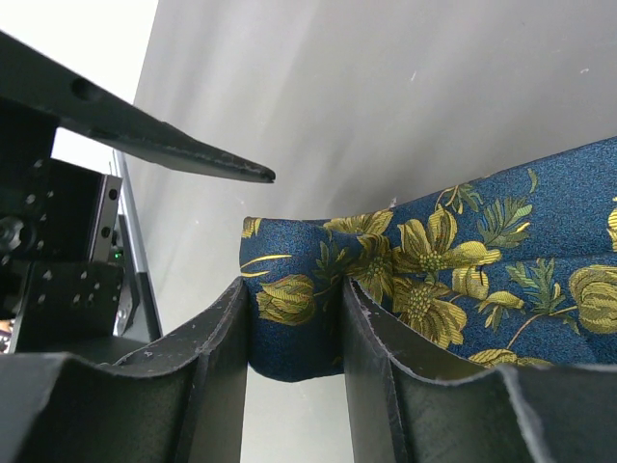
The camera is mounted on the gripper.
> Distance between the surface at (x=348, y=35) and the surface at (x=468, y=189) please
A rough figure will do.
About 12 cm.
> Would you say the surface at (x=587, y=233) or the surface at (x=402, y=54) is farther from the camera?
The surface at (x=402, y=54).
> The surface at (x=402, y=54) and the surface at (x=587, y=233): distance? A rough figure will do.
About 11 cm.
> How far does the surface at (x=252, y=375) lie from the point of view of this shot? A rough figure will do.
About 26 cm.
